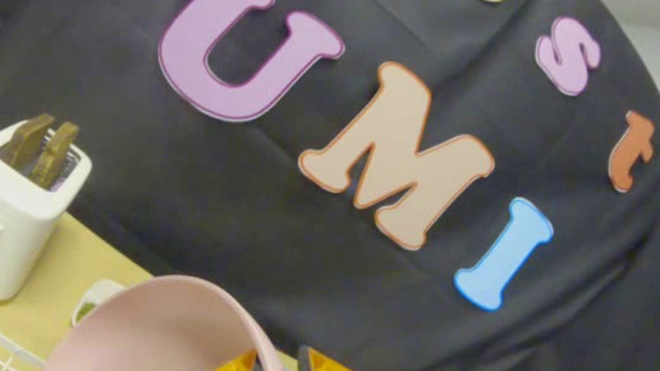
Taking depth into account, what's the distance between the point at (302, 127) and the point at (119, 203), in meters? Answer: About 0.411 m apart.
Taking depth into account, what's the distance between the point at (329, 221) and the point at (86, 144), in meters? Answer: About 0.530 m apart.
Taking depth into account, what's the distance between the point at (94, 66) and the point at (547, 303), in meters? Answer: About 1.244 m apart.
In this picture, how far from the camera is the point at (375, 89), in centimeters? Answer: I'd say 77.8 cm.
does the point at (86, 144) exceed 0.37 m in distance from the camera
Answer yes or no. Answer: yes
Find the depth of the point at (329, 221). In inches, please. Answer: Close to 31.8 in.
